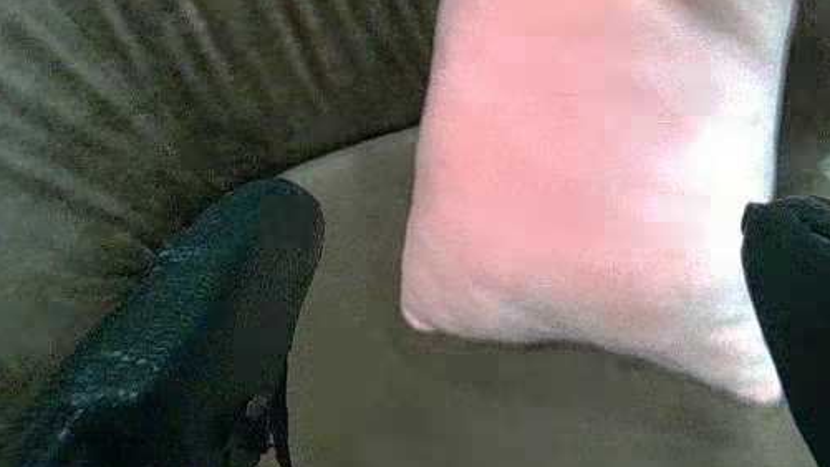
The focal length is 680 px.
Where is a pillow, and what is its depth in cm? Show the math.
Location: (617, 7)
Opposite edges: (430, 75), (778, 108)
Span in the image = √((778 - 430)² + (108 - 75)²) = 350 px
Actual span ≈ 23.7 cm
Distance = focal length · actual span / span in the image = 680 · 23.7 / 350 = 46.0 cm
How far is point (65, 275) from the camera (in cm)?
55.8
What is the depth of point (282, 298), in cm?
8.4
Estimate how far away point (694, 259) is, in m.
0.41
